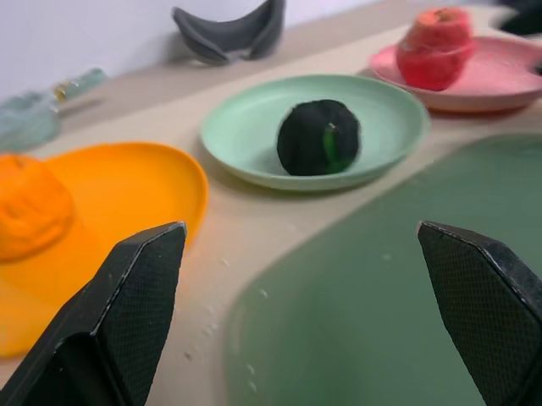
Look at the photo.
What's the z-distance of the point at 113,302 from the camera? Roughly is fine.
6 centimetres
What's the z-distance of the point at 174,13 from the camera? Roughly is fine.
50 centimetres
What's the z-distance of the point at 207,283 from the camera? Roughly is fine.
19 centimetres
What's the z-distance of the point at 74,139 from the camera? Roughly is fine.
37 centimetres
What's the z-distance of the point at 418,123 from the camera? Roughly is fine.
27 centimetres
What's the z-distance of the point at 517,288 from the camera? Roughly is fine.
6 centimetres
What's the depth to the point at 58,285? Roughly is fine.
20 centimetres
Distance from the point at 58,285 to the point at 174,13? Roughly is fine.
45 centimetres
